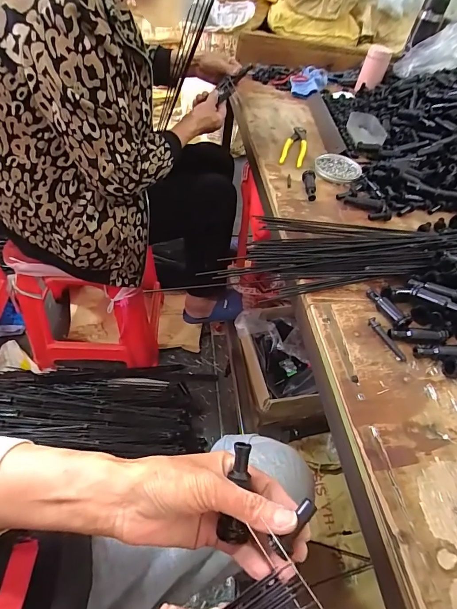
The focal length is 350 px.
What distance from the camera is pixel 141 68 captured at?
63.4cm

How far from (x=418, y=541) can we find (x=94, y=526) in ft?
0.858

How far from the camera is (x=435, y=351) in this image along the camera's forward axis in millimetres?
417

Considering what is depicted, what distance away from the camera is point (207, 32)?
1.601 metres

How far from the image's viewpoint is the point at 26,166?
0.653 m

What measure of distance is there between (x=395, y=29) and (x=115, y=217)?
1.768 metres

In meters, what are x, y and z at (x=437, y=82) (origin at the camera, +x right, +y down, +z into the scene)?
(0.482, -0.513, 0.815)

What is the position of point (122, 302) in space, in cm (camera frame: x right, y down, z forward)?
(-28.2, -0.7, 94.4)

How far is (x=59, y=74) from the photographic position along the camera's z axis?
0.519 m

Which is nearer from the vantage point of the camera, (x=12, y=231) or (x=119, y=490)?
(x=119, y=490)

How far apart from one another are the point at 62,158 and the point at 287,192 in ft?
1.382

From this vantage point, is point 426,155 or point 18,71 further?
point 426,155

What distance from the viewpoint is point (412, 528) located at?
0.992 feet

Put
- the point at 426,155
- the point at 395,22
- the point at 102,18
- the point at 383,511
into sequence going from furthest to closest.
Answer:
the point at 395,22, the point at 426,155, the point at 102,18, the point at 383,511

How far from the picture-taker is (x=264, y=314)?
1.126 m

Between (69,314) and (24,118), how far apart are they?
77.5 cm

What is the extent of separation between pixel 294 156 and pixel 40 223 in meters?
0.531

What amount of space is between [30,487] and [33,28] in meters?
0.587

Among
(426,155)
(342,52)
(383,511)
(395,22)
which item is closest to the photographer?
(383,511)

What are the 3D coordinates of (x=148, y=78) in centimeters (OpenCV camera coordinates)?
(-14.9, -42.0, 65.7)

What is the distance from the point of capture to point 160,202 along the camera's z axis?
3.211ft

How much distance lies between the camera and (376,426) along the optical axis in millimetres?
359

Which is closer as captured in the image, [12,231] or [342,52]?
[12,231]
